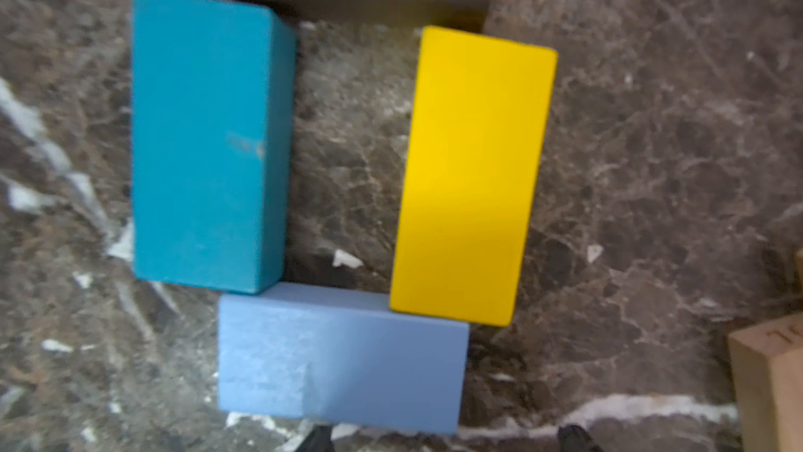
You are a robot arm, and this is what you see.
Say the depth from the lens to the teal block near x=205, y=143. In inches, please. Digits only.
3.2
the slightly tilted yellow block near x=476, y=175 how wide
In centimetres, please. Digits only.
3.0
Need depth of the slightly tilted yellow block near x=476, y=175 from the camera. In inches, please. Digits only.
3.2
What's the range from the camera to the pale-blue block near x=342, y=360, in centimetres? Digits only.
8.9
